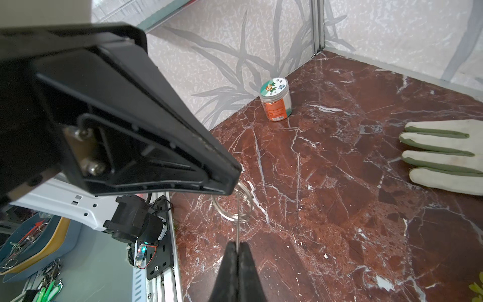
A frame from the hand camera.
Q1. How far from the camera would you say the small jar is?
[A] 0.29 metres
[B] 0.46 metres
A1. B

Q2. Planning a pinch grasp: is the small jar narrower than the 0.11 metres finger gap?
[A] Yes
[B] No
A2. A

